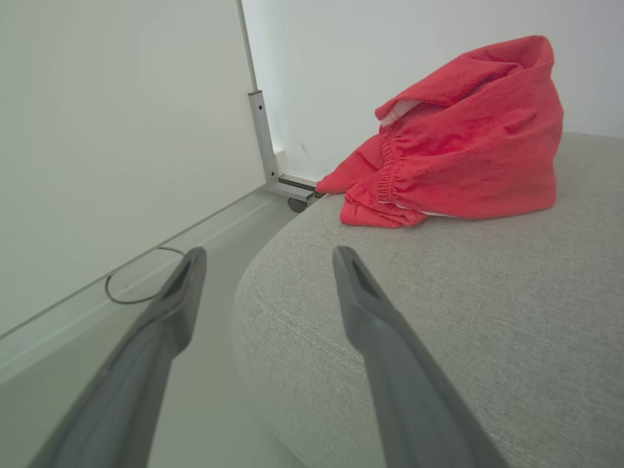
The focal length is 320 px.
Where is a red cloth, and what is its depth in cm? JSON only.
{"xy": [457, 161], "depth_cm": 27.3}
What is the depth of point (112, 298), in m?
0.83
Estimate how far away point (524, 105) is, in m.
0.27
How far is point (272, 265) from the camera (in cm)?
34.7
